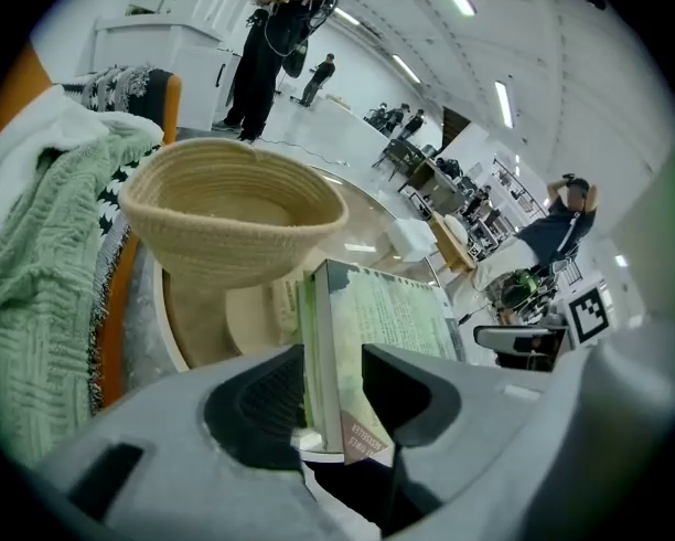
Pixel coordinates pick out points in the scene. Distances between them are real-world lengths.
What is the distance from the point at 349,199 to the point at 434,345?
42.3 centimetres

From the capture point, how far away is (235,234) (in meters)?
0.098

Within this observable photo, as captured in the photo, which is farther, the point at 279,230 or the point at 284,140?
the point at 284,140

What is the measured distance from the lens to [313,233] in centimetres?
13.8

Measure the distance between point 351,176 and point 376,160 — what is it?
1207 millimetres

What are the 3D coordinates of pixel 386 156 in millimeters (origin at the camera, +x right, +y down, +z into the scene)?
(935, -2146, 2695)

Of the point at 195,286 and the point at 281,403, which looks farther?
the point at 195,286

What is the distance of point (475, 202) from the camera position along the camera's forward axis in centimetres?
329.1

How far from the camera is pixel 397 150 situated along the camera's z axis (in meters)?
2.533

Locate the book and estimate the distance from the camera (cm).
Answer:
(383,313), 16.5 cm

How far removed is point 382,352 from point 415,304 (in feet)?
0.438

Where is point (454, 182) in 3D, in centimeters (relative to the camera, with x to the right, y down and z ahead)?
(178.2, -130.5, 203.2)

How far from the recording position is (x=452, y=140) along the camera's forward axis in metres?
3.575

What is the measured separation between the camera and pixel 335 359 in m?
0.117

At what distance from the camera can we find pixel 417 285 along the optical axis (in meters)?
0.230

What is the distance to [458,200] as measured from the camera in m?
1.962

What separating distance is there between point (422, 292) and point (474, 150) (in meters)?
5.682

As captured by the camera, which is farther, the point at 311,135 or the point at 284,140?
the point at 311,135
